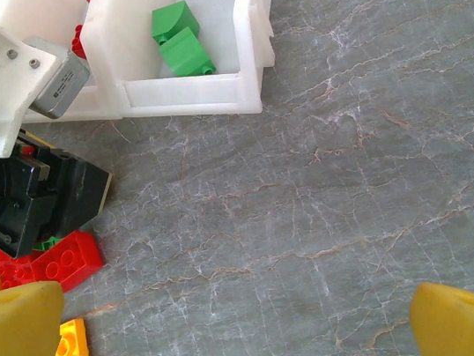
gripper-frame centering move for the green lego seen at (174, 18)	left: 5.3 centimeters, then up: 6.1 centimeters
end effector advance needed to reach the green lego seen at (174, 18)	24.5 centimeters
